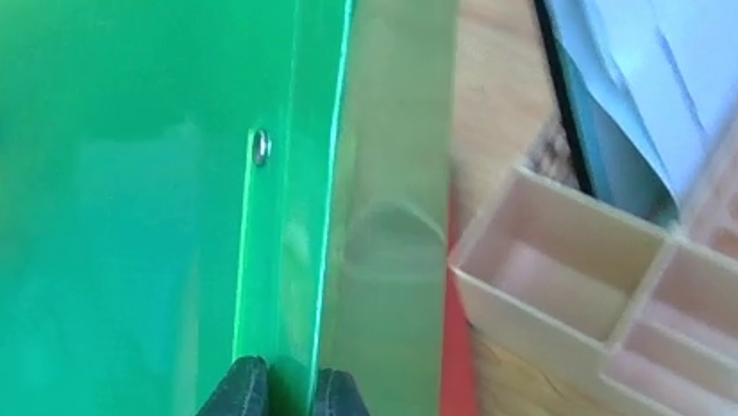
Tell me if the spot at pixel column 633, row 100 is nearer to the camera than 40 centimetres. yes
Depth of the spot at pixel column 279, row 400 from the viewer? Approximately 12.5 centimetres.
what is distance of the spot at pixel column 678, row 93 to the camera Somewhere near 36.5 centimetres.
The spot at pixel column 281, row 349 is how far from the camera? 13.6 centimetres from the camera.
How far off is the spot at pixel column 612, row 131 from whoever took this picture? 36.9 centimetres.
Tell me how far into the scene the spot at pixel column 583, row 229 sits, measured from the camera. The spot at pixel column 583, row 229 sits about 40.1 centimetres away.
